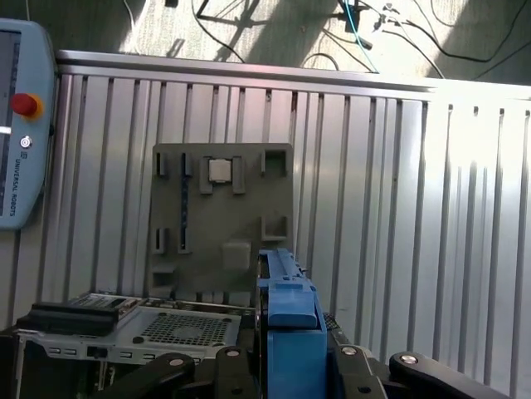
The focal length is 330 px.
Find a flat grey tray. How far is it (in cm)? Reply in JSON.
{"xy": [220, 216], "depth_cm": 48.1}
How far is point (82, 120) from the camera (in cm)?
49.8
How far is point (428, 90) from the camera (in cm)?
50.0
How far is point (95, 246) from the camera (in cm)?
49.0
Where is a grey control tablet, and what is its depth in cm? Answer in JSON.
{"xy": [21, 124], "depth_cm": 45.7}
